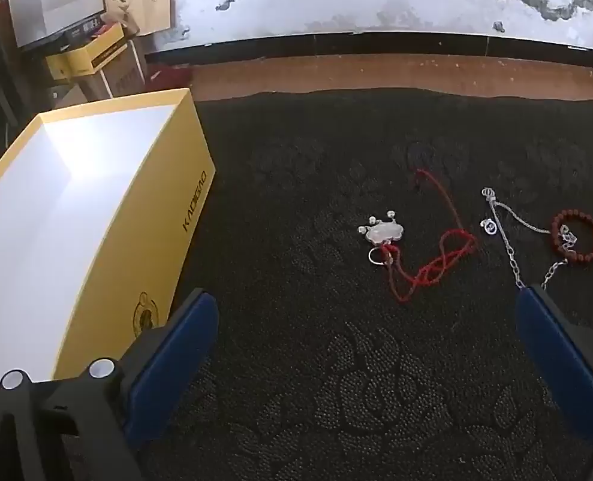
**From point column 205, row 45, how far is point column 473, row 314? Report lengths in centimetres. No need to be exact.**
My estimate is 171 cm.

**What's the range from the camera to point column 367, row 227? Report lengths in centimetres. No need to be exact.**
I'd estimate 33 cm.

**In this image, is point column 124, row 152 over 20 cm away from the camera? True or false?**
true

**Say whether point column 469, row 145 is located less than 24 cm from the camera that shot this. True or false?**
false

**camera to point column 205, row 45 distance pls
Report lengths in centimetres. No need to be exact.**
154 cm.

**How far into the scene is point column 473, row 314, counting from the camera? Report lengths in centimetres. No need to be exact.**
26 cm, roughly.

